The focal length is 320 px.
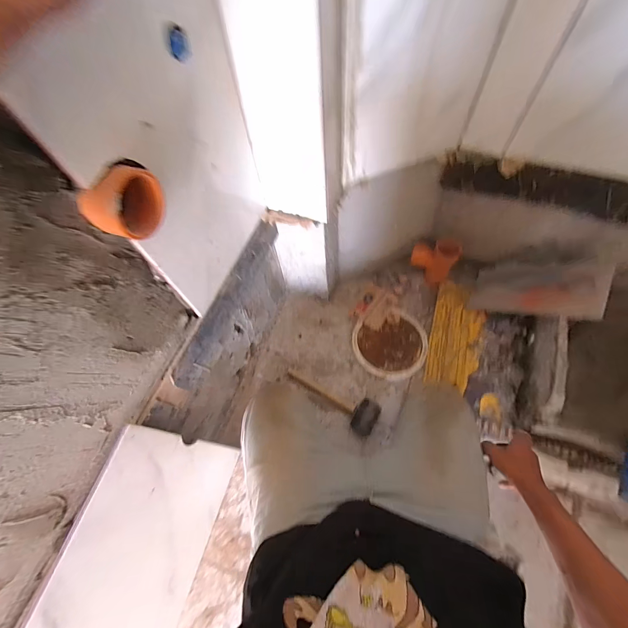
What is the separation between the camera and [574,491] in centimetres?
71.5

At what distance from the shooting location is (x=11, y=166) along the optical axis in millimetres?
244

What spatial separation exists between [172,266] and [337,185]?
334mm

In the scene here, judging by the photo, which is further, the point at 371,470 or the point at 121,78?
the point at 371,470

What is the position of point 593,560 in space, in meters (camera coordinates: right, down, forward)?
(0.345, 0.305, 0.398)

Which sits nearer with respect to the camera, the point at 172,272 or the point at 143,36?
the point at 143,36

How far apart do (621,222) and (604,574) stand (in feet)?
2.212

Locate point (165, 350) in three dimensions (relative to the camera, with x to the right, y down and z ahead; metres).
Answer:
(-0.229, 0.057, 0.497)

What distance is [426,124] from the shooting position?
58.8 cm

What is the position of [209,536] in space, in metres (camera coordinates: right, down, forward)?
(-0.230, 0.490, 0.711)

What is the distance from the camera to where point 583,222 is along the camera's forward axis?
0.730 meters

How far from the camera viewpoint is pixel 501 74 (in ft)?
1.730

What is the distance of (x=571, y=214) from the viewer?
724 millimetres

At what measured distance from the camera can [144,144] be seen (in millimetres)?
319

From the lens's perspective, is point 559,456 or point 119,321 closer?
point 119,321

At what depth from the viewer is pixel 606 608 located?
1.171 ft

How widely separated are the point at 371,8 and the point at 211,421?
0.787 m

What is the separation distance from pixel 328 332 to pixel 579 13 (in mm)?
735

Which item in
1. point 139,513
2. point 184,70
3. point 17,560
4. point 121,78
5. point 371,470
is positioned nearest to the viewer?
point 121,78

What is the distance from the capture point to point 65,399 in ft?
1.172

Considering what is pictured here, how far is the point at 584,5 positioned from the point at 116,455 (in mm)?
864

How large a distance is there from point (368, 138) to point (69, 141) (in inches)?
17.83

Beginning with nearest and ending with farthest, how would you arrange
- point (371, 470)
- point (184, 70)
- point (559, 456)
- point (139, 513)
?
point (184, 70) < point (139, 513) < point (371, 470) < point (559, 456)
